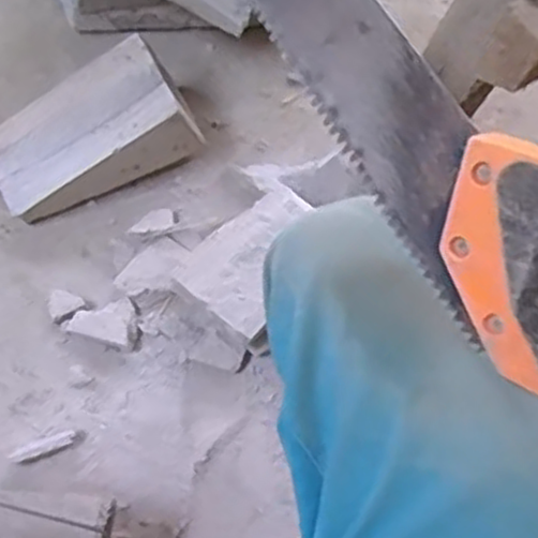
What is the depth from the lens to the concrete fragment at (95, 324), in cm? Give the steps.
Edge pixels: (61, 324), (135, 346)
Actual span across the view ≈ 7.6 cm
Apparent span = √((135 − 61)² + (346 − 324)²) = 77 px
Focal length ≈ 780 px
Distance = focal length × actual span / apparent span = 780 × 7.6 / 77 = 77.0 cm
